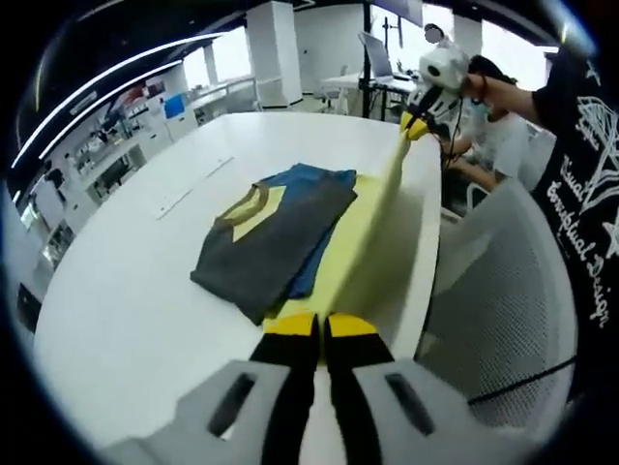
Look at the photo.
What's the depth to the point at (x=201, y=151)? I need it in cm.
About 64.9 cm from the camera.
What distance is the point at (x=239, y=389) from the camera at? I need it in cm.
Roughly 4.9 cm from the viewpoint.
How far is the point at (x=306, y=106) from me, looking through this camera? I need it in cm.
Close to 367.6 cm.
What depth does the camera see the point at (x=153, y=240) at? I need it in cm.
35.3 cm or so.
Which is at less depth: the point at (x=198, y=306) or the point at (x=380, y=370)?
The point at (x=380, y=370), it seems.
